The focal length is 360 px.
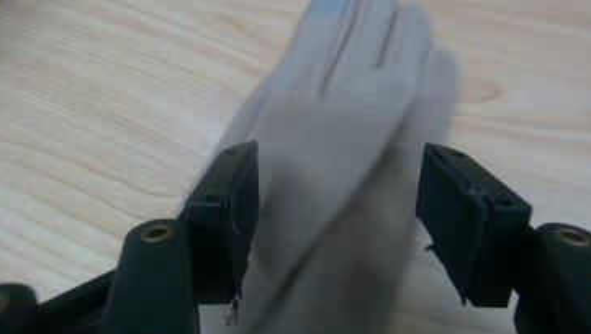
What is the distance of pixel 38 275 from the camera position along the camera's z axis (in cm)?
13.0

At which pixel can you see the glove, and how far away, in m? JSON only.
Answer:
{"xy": [342, 148], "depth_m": 0.118}

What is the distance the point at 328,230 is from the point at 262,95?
0.070 m

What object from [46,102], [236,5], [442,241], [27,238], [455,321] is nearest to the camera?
[442,241]

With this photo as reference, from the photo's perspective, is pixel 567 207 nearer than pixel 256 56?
Yes

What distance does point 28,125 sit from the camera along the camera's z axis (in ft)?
0.527

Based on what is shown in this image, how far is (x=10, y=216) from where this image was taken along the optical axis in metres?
0.141

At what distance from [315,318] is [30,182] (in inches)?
5.02

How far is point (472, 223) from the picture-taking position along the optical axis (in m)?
0.073

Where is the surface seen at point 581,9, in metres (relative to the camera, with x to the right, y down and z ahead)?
(0.142, -0.078, 0.169)

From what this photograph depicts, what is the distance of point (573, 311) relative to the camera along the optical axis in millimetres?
50

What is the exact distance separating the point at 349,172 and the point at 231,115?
66 millimetres

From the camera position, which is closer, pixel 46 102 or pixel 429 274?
pixel 429 274

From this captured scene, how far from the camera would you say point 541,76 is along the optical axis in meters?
0.153

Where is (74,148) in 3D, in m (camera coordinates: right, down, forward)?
(-0.094, -0.008, 0.153)

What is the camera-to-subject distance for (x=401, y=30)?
15.4cm

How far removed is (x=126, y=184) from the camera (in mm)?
144
